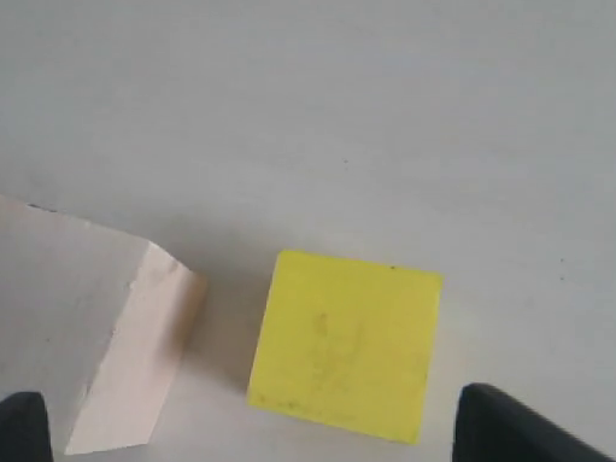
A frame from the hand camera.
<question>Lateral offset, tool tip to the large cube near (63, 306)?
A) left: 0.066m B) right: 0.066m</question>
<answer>A) left: 0.066m</answer>
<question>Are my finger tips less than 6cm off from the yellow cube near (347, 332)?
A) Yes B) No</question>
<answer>B) No</answer>
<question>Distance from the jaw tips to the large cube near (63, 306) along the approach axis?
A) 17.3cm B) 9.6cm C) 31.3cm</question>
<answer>B) 9.6cm</answer>
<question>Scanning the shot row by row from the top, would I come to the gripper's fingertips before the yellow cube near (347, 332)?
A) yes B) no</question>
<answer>B) no</answer>
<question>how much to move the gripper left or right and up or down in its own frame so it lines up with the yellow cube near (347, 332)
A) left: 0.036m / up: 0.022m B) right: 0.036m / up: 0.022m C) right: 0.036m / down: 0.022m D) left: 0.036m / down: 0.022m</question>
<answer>C) right: 0.036m / down: 0.022m</answer>
